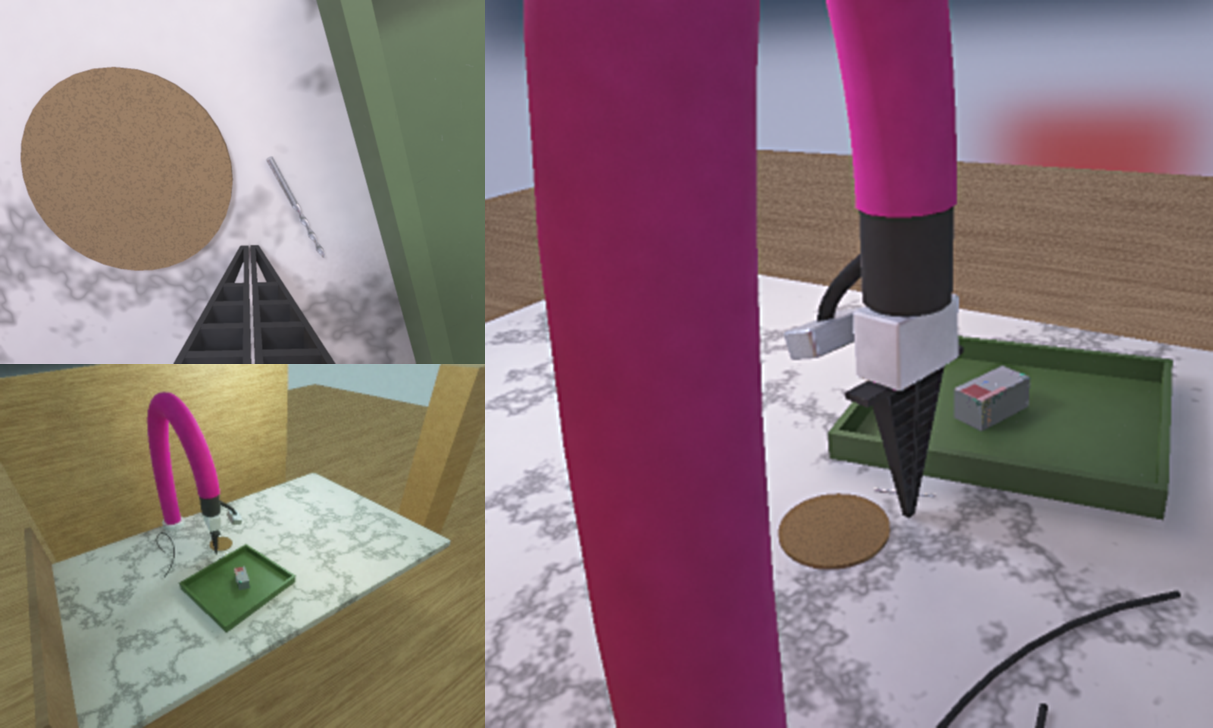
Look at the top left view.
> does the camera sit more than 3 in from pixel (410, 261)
Yes.
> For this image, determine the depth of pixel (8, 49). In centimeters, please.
12.0 cm.
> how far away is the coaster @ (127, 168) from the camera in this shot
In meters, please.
0.129 m.
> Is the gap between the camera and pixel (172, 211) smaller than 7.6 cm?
No.
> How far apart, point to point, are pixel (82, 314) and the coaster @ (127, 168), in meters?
0.086 m.
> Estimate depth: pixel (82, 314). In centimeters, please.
16.0 cm.
